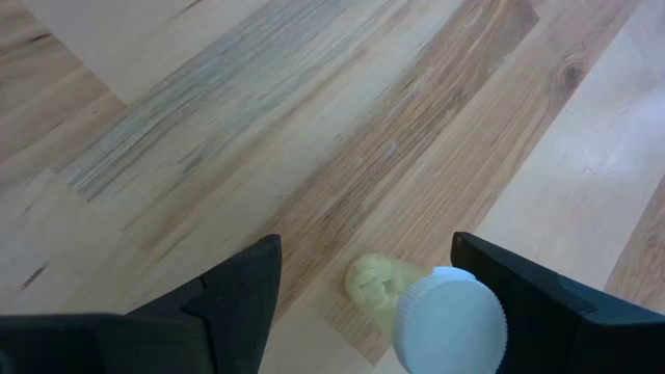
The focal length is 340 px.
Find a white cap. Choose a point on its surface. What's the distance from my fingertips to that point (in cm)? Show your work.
Where the fingertips would meet: at (367, 249), depth ≈ 11.0 cm
White cap: at (451, 327), depth ≈ 6.7 cm
Forward = object depth - fingertip depth = 6.7 - 11.0 = -4.3 cm
Right of the fingertips ≈ 1.3 cm
Down from the fingertips ≈ 0.8 cm
Straight-line distance = sqrt(forward^2 + right^2 + down^2) = sqrt((-4.3)^2 + 1.3^2 + 0.8^2) = 4.6 cm
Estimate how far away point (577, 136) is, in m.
0.184
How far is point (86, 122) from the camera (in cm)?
10.4
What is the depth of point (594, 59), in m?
0.194
